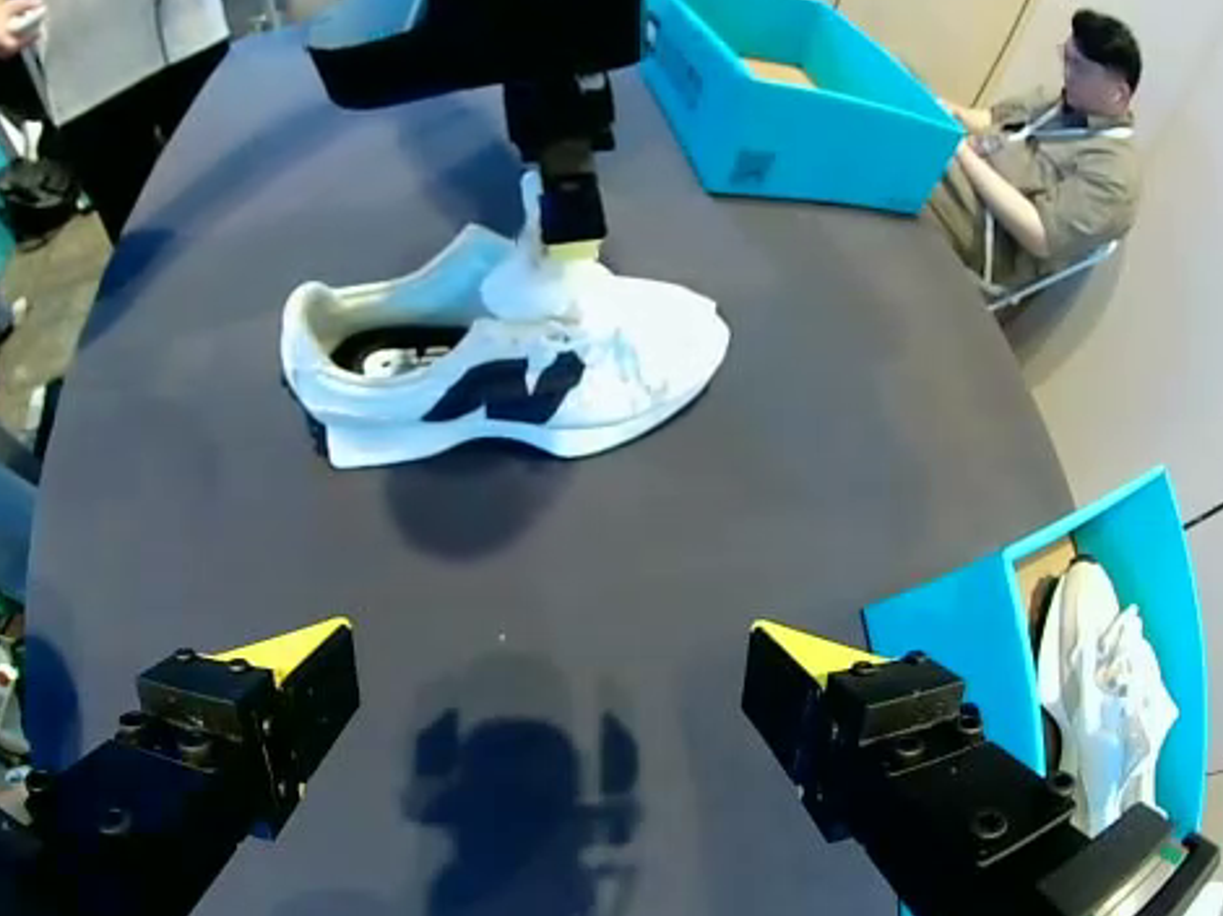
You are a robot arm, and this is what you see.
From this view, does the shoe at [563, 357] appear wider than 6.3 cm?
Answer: yep
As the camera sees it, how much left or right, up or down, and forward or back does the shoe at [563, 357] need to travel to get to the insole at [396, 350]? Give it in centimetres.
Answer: 10.7 cm left, 1.0 cm up, 2.7 cm forward
